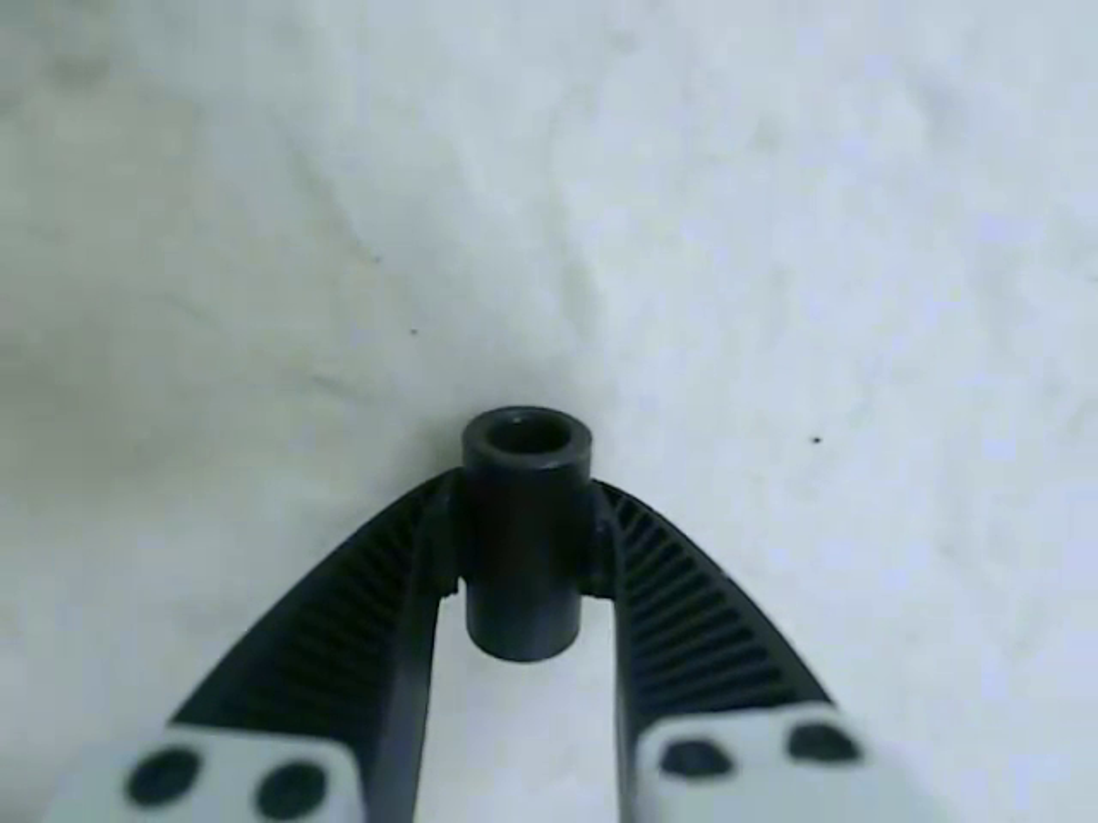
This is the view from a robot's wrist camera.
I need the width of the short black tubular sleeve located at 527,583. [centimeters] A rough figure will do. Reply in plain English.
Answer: Side to side, the width of the short black tubular sleeve located at 527,583 is about 2 cm.
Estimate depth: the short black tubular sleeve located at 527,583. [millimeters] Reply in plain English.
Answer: The depth of the short black tubular sleeve located at 527,583 is 119 mm.
